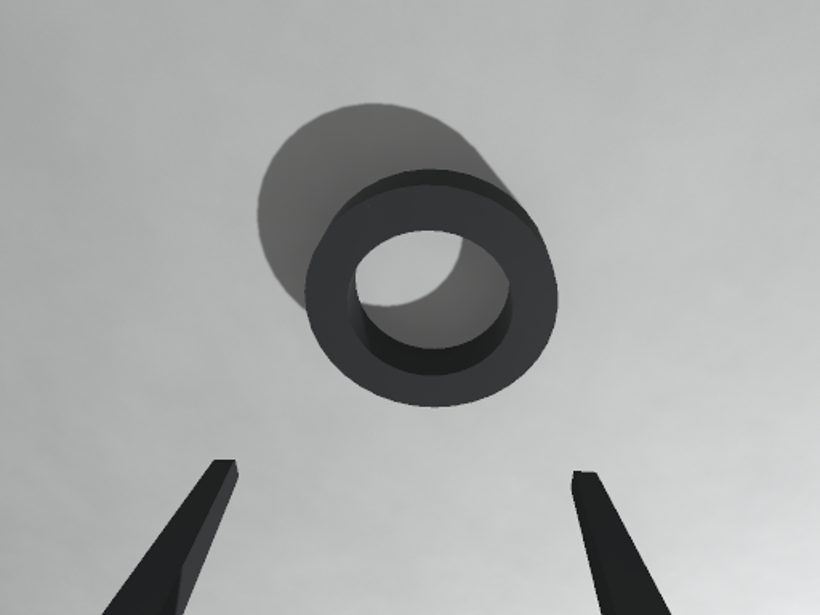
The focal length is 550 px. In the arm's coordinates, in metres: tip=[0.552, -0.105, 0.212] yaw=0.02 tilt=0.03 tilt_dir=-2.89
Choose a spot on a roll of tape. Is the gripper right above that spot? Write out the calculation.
Roll of tape: at (423, 365)
Spot straight below the gripper: (426, 277)
Error right in the image ≈ -0.001 m
Error up in the image ≈ -0.041 m
Image right, in the arm's axes = (cos(yaw), sin(yaw)) = (cos(0.02), sin(0.02)) = (1.000, 0.020)
Image up, in the arm's axes = (-sin(yaw), cos(yaw)) = (-0.020, 1.000)
Move = error right × image right + error up × image up = -0.001 × (1.000, 0.020) + (-0.041) × (-0.020, 1.000) = (0.000, -0.041) m
Target = tip + move = (0.552, -0.105) + (0.000, -0.041) = (0.552, -0.146) m
Length of the move = √(0.000² + (-0.041)²) = 0.041 m
Lined up (within 0.02 m)? 0.041 ≥ 0.02, so no
